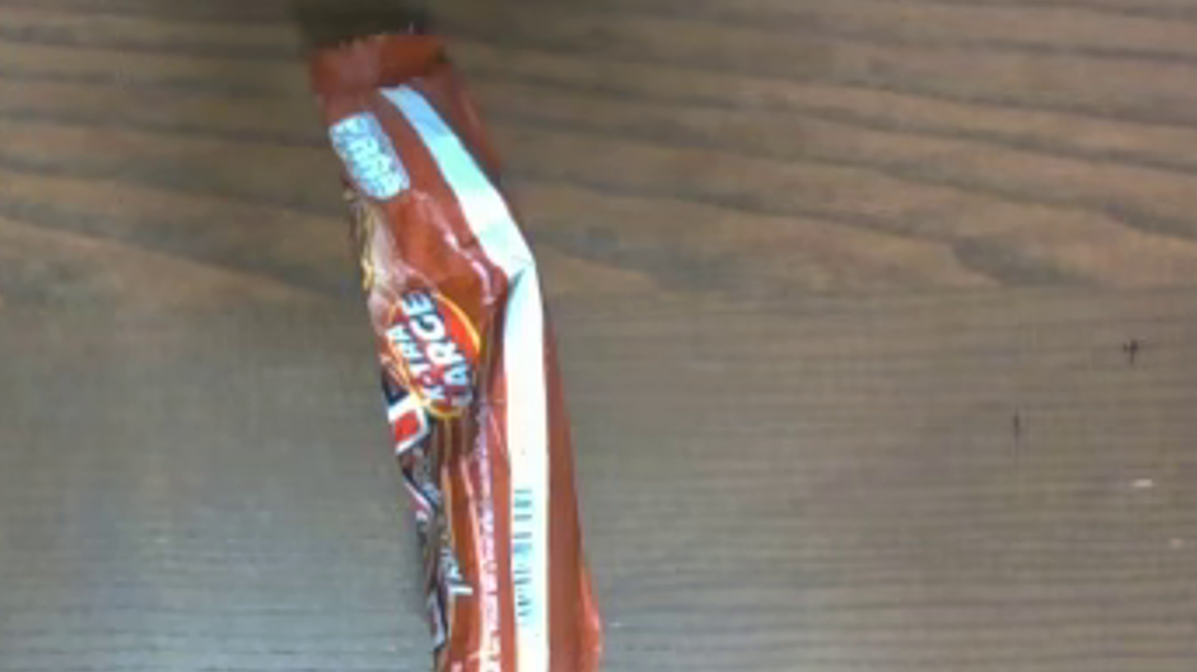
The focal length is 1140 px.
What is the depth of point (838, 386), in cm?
29.3
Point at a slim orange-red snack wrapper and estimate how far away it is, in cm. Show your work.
Pixel: (446, 267)
Opposite edges: (391, 420), (559, 386)
Apparent size = sqrt((559 - 391)**2 + (420 - 386)**2) = 171 px
Real size ~ 4.1 cm
Depth = focal length * real size / apparent size = 1140 * 4.1 / 171 = 27.3 cm
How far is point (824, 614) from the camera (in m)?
0.290
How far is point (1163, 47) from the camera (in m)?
0.305
